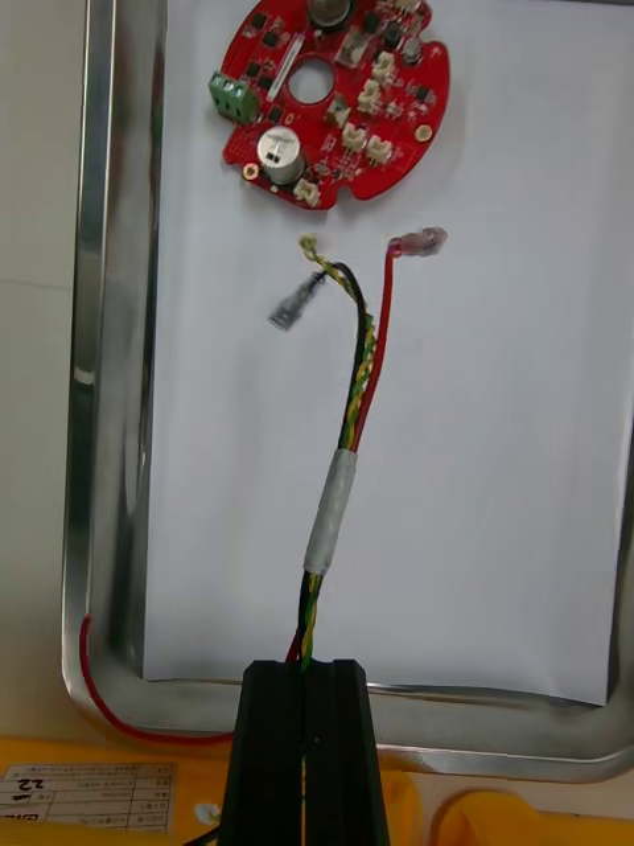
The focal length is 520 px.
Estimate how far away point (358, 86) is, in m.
0.201
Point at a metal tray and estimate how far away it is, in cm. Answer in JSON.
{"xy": [119, 180], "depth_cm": 19.3}
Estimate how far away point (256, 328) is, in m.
0.222
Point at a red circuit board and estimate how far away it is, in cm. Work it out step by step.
Location: (403, 113)
Opposite edges: (260, 105), (445, 105)
Apparent size = 445 - 260 = 185 px
Real size ≈ 7.2 cm
Distance from the camera = focal length * real size / apparent size = 520 * 7.2 / 185 = 20.2 cm
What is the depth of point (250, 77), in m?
0.207
